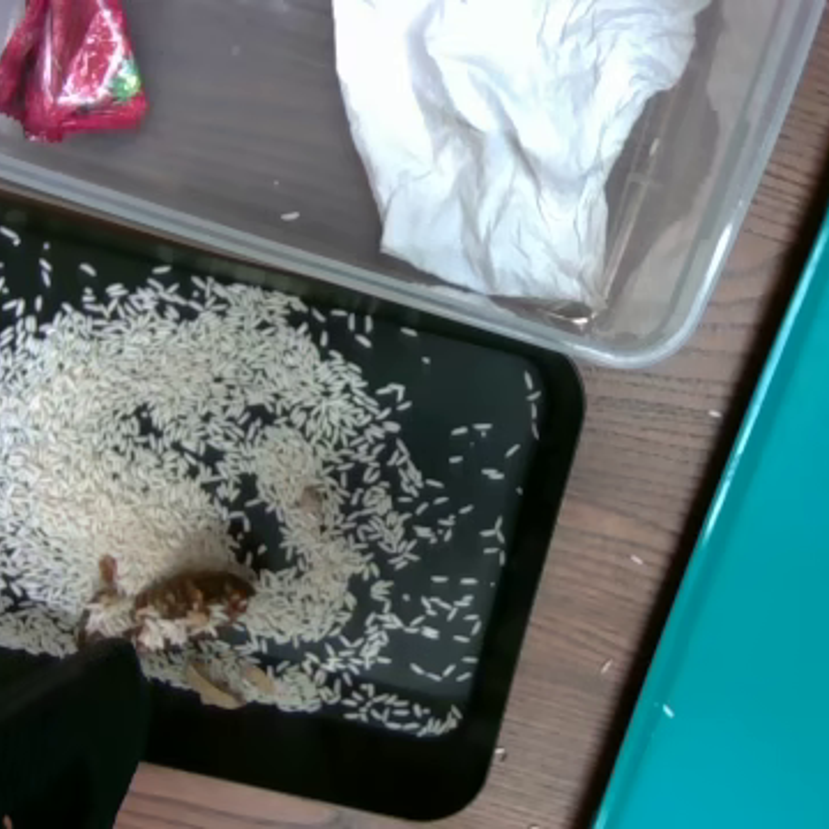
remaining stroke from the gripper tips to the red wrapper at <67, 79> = 0.22 metres
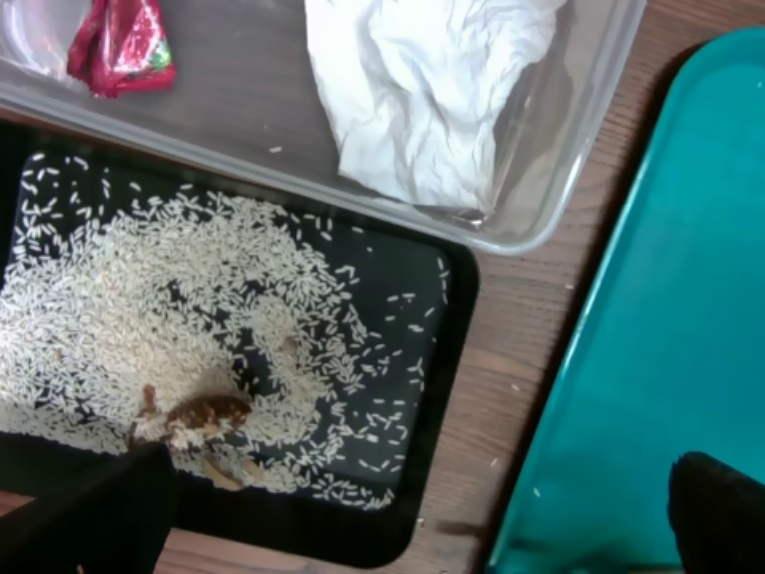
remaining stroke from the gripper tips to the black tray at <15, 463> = 0.16 metres
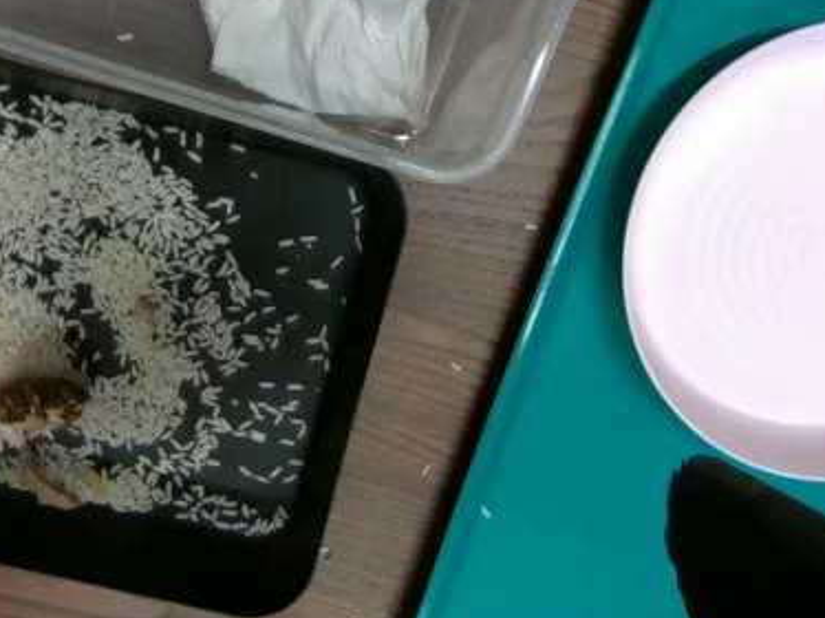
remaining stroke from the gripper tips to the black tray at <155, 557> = 0.15 metres
